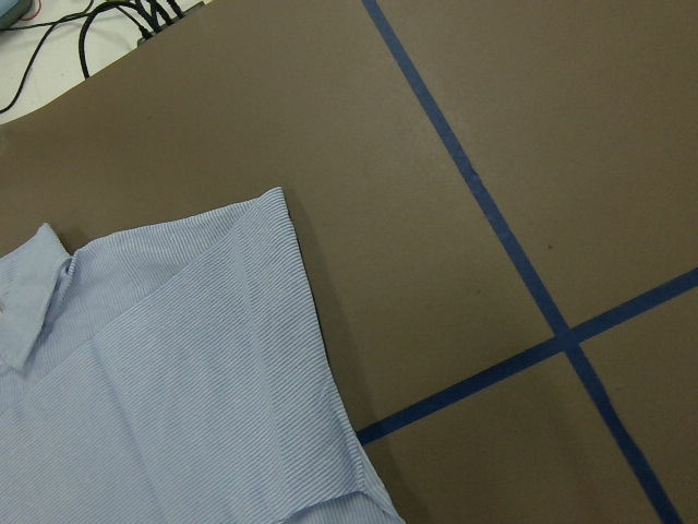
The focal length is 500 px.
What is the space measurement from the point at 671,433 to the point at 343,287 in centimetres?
22.0

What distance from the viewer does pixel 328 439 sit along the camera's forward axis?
0.326m

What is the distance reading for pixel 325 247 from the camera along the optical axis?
0.375 meters

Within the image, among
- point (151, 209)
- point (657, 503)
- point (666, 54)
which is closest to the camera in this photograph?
point (657, 503)

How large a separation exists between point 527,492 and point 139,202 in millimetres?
364

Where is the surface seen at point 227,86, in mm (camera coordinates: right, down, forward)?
(-106, -149, 434)

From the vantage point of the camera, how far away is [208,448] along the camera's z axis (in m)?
0.353

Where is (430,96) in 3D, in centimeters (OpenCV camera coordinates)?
(6.1, -12.4, 38.4)

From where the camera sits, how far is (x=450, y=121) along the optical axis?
1.227ft

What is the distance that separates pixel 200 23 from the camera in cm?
45.8

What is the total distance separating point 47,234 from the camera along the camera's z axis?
1.409ft

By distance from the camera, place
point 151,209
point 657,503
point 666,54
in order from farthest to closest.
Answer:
point 151,209, point 666,54, point 657,503

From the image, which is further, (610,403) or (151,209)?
(151,209)

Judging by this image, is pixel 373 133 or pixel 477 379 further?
pixel 373 133

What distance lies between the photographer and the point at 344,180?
1.262 feet

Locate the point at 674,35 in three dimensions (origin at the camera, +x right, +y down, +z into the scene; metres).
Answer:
(0.225, -0.156, 0.348)

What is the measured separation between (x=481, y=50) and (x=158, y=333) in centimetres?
32.7

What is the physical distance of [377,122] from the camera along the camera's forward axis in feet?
1.277

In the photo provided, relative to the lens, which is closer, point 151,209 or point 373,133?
point 373,133

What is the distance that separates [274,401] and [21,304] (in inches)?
9.75

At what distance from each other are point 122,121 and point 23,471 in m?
0.298

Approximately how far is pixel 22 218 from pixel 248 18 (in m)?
0.272

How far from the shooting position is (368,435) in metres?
0.334
